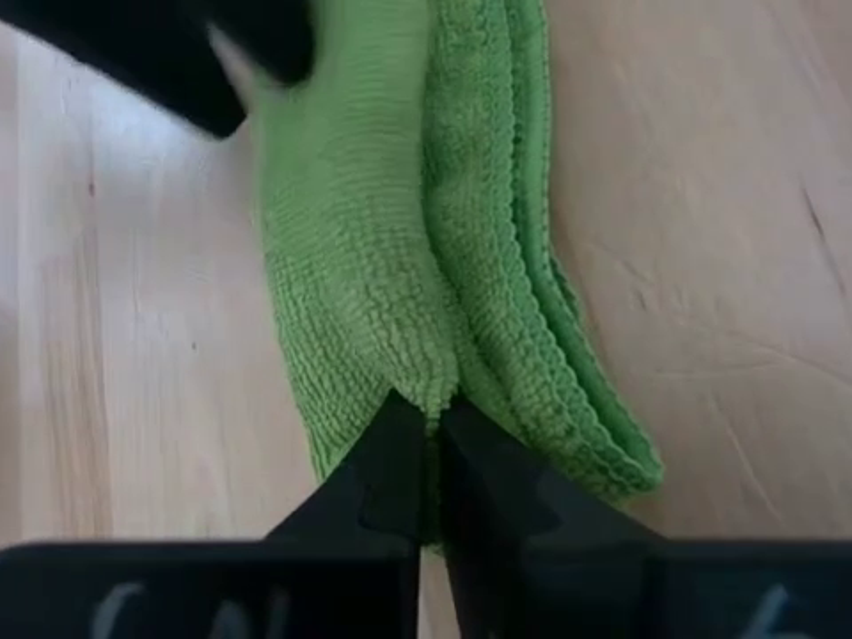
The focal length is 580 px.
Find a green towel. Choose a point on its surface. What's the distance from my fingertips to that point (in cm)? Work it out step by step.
Where the fingertips would meet: pixel (441, 419), depth ≈ 10.9 cm
Green towel: pixel (416, 394), depth ≈ 9.8 cm
Forward = object depth - fingertip depth = 9.8 - 10.9 = -1.1 cm
Right of the fingertips ≈ -0.5 cm
Down from the fingertips ≈ -0.6 cm
Distance = sqrt(forward^2 + right^2 + down^2) = sqrt((-1.1)^2 + (-0.5)^2 + (-0.6)^2) = 1.3 cm
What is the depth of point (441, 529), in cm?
9.1
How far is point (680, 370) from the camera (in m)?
0.097
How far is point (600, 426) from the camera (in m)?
0.096
